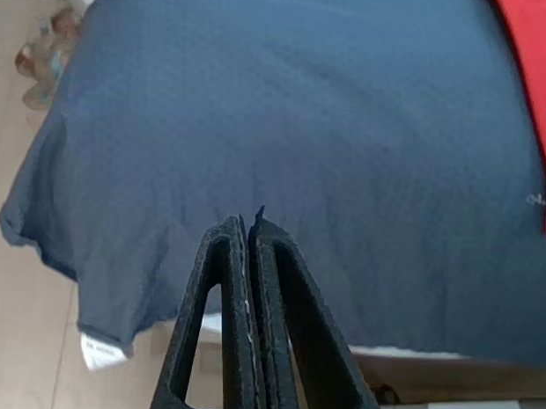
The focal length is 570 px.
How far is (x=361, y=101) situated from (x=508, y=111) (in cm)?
10.1

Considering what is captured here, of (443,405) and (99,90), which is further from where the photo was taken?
(443,405)

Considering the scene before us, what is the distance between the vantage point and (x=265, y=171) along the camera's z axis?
1.326ft

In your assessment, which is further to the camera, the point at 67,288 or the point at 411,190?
the point at 67,288

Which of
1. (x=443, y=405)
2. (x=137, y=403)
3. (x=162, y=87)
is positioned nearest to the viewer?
(x=162, y=87)

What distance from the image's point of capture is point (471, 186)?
421mm

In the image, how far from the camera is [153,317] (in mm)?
484

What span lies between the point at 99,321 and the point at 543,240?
0.359 meters

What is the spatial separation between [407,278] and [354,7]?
20.8 centimetres

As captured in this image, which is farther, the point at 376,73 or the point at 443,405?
the point at 443,405

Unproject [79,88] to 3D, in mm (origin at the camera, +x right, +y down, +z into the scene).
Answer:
(-137, -82, 400)

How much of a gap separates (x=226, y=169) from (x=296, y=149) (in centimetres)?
4.9

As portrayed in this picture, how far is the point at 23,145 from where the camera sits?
1.054 meters

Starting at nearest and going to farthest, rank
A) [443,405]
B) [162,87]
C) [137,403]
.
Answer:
[162,87] → [443,405] → [137,403]

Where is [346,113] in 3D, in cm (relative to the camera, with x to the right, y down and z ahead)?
(4.8, -6.1, 40.7)

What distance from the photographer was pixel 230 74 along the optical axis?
40.0 cm

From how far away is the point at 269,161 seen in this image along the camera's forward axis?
403mm

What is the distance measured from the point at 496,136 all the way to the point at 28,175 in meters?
0.337

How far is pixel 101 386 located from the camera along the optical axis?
2.691ft

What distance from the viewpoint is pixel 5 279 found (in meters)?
0.893

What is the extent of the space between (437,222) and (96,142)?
25.0cm

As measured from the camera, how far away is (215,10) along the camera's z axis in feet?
1.371

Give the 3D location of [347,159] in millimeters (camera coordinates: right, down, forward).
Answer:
(50, -30, 410)
